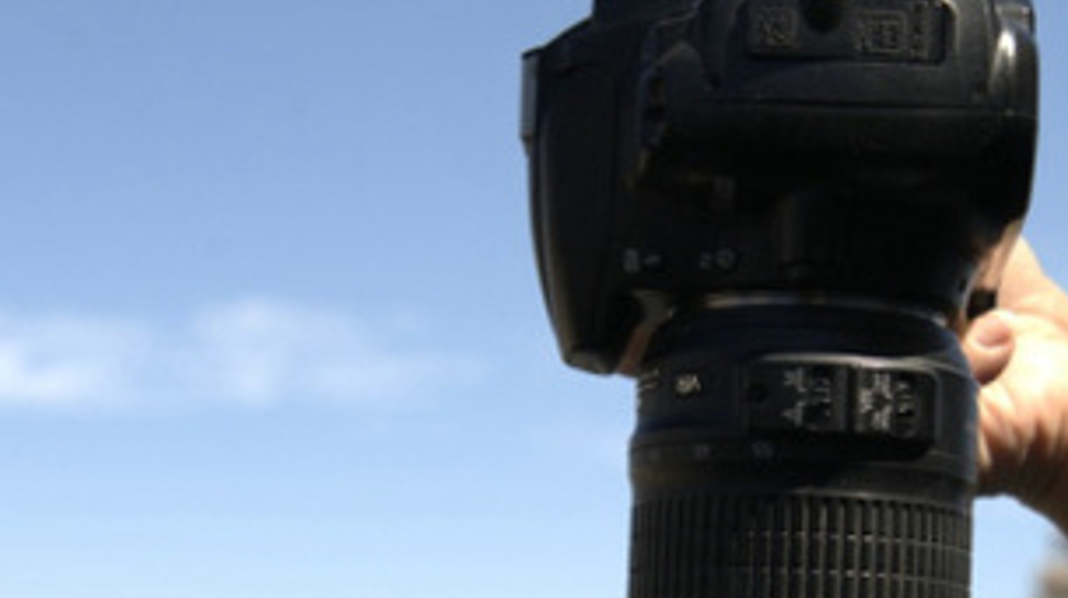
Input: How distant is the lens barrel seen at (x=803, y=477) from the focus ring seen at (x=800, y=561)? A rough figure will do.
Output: 2 centimetres
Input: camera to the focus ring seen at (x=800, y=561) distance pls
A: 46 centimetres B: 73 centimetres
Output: B
